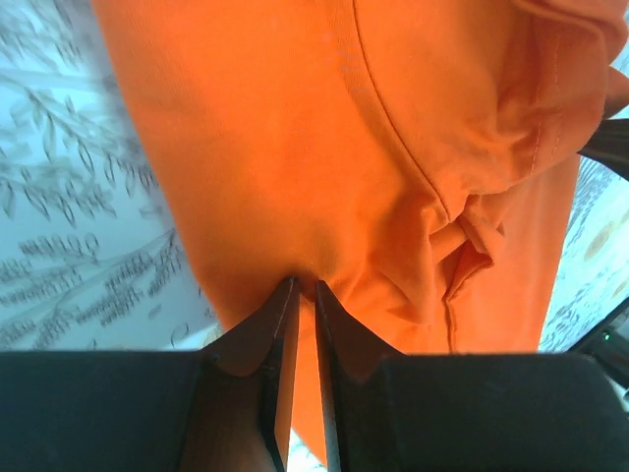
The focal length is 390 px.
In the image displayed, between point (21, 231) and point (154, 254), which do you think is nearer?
point (21, 231)

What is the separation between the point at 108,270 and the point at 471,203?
0.144 m

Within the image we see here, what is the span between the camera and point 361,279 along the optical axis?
16.2 cm

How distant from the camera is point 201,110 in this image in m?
0.097

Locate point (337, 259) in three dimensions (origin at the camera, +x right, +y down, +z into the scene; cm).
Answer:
(1.2, 0.7, 14.7)

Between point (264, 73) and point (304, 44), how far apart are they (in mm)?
14

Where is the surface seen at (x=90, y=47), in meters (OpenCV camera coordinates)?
(-0.047, -0.041, 0.082)

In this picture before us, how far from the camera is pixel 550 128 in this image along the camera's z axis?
145 mm

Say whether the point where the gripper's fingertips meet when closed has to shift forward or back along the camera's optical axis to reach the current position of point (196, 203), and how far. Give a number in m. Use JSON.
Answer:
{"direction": "back", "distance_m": 0.041}

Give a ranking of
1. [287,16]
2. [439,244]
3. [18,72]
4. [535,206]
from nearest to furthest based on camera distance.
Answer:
[18,72]
[287,16]
[439,244]
[535,206]

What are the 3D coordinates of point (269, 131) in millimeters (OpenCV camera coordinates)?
(-11, -32, 112)

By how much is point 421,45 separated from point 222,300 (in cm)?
10.7

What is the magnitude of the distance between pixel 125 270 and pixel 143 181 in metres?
0.028

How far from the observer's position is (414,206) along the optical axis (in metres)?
0.153

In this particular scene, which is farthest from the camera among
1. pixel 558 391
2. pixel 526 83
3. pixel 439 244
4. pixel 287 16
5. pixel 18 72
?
pixel 439 244

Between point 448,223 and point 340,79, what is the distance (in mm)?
88

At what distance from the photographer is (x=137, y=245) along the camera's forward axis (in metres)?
0.110

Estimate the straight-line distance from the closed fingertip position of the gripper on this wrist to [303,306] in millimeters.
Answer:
8

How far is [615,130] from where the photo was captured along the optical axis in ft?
0.541

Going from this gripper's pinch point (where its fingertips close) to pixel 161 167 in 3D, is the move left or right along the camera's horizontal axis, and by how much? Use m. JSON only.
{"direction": "left", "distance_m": 0.036}

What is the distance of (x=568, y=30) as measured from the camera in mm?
127

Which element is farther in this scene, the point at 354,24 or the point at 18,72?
the point at 354,24

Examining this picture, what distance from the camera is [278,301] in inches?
4.57

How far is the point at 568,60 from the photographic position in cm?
13.1

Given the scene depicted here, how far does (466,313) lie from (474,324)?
0.066 ft

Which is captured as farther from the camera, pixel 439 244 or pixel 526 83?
pixel 439 244

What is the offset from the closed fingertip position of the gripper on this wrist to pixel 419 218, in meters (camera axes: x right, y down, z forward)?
(0.046, -0.026, 0.003)
